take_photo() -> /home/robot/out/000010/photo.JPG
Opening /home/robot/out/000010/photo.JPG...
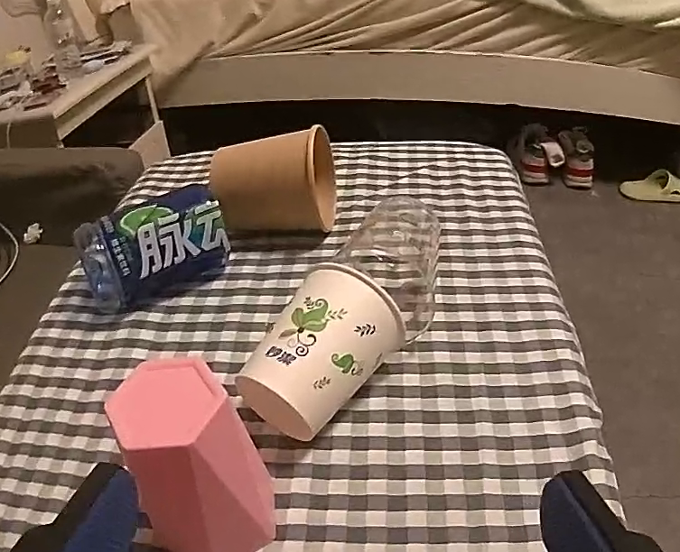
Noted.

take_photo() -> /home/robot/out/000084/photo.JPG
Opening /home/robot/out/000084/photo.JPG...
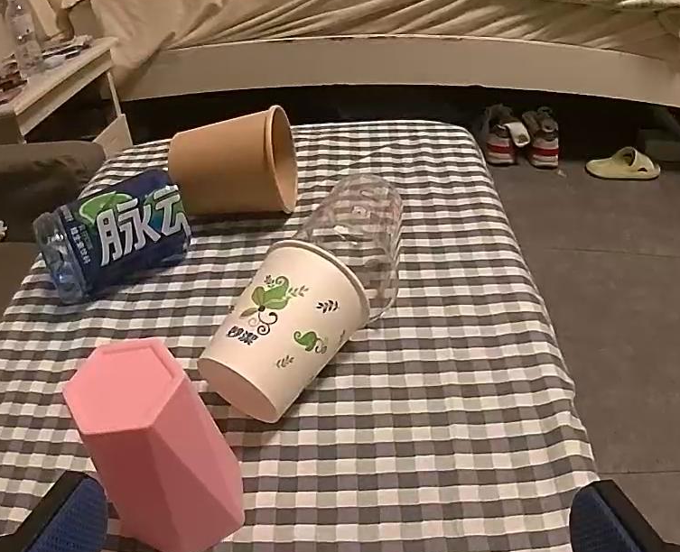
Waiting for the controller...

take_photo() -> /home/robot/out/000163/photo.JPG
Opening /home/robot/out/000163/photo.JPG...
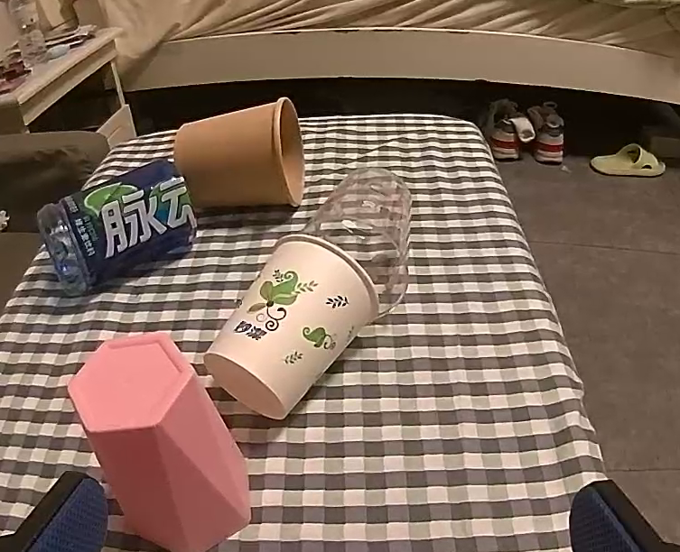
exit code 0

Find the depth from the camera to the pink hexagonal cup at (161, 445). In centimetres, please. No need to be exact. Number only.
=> 19
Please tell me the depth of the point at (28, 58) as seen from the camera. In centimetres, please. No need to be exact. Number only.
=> 109
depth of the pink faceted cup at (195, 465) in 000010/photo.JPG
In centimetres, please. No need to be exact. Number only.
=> 20
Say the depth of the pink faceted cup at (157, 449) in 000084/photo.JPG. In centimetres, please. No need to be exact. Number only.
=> 20
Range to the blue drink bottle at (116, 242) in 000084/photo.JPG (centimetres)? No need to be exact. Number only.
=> 37
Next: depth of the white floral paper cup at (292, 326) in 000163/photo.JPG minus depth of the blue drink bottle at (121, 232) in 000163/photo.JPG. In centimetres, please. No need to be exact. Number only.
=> -9
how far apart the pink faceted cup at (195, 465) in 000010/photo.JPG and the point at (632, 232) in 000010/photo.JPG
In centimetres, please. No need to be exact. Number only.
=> 142
